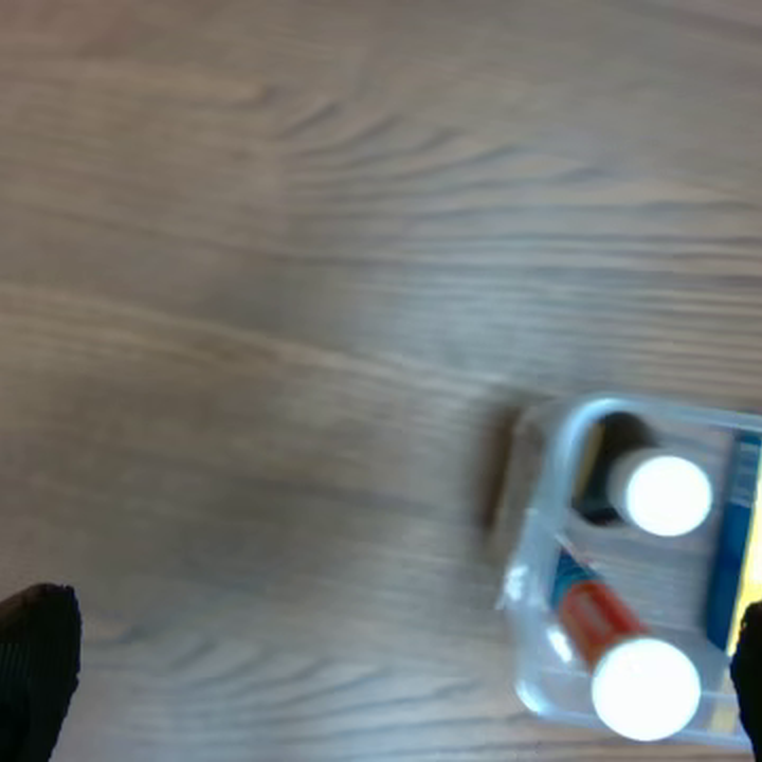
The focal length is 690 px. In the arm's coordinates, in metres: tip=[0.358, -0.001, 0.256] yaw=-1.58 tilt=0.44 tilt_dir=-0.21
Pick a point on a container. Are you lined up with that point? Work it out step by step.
Container: at (652, 568)
Where the gripper would land: (356, 433)
Error right in the image: about 0.161 m
Error up in the image: about -0.075 m
Image right, in the arm's axes = (cos(yaw), sin(yaw)) = (cos(-1.58), sin(-1.58)) = (-0.009, -1.000)
Image up, in the arm's axes = (-sin(yaw), cos(yaw)) = (1.000, -0.009)
Move = error right * image right + error up * image up = 0.161 * (-0.009, -1.000) + (-0.075) * (1.000, -0.009) = (-0.076, -0.160) m
Target = tip + move = (0.358, -0.001) + (-0.076, -0.160) = (0.282, -0.161) m
Length of the move = sqrt((-0.076)^2 + (-0.160)^2) = 0.177 m
Lined up (within 0.02 m)? 0.177 >= 0.02, so no
